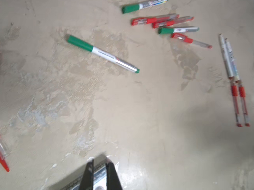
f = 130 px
[request] The spot at column 93, row 28 — depth (m)? Round it.
[reply] 0.23 metres
[request] The spot at column 16, row 94 is how far from the camera (m)? Round it.
[reply] 0.16 metres
[request] Where along the depth axis is the spot at column 158, row 9, counting from the camera (m)? Round it.
[reply] 0.33 metres
[request] Can you tell how far the spot at column 244, row 90 is from the camera (m)? Round it.
[reply] 0.49 metres
[request] please estimate depth for the spot at column 127, row 45
Use m. Round it.
[reply] 0.27 metres
[request] distance from camera to the spot at column 174, row 93 (m)? Round it.
[reply] 0.33 metres
[request] How far away does the spot at column 139, row 34 sit from the point where this was shot (m)? Round it.
[reply] 0.29 metres
